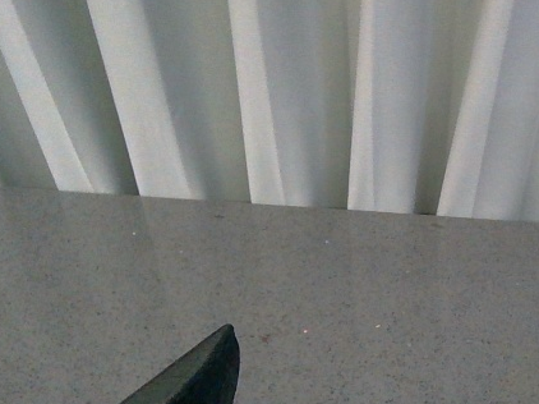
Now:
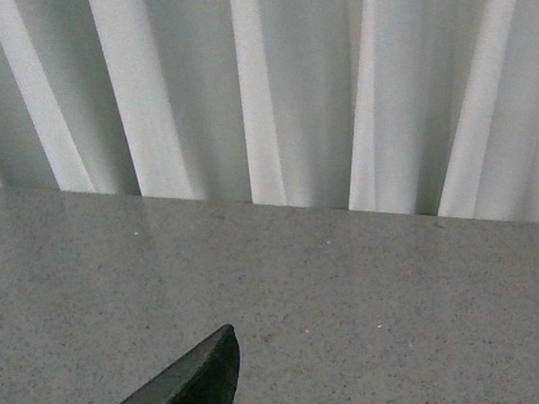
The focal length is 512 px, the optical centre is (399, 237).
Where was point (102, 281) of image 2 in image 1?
[100, 282]
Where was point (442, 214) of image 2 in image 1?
[441, 213]
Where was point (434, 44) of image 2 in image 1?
[433, 43]
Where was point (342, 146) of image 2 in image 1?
[341, 146]
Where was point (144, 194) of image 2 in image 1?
[143, 194]
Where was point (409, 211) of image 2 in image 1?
[408, 211]
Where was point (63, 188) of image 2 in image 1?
[61, 188]
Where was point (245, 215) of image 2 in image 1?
[244, 215]
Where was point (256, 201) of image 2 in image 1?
[254, 201]
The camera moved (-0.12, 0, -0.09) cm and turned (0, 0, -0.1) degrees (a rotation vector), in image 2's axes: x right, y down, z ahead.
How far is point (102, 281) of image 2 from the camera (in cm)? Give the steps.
Match in image 1: (100, 282)
Lens distortion: small
Corrected for the turn = (100, 282) rotated by (0, 0, 0.1) degrees = (100, 281)
Disparity in x = 100 − 102 = -2 px, too small to triangulate
Depth by eye ≈ 53.8 cm
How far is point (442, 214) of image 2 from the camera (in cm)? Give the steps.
Match in image 1: (441, 213)
Lens distortion: small
Corrected for the turn = (441, 213) rotated by (0, 0, 0.1) degrees = (441, 213)
Disparity in x = 441 − 442 = -1 px, too small to triangulate
Depth by eye ≈ 67.5 cm
